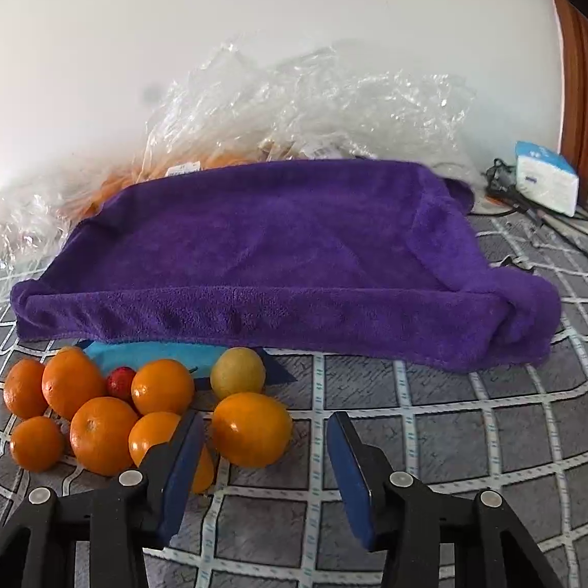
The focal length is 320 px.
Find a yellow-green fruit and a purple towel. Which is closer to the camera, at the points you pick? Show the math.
Yellow-green fruit: pixel (239, 371), depth: about 14.6 cm
Purple towel: pixel (330, 256), depth: about 21.2 cm
Comparison: 14.6 < 21.2
Closer to the camera: yellow-green fruit
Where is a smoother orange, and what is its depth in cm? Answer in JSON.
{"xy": [102, 424], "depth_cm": 13.0}
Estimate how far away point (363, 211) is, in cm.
25.5
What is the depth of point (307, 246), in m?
0.23
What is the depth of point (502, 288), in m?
0.12
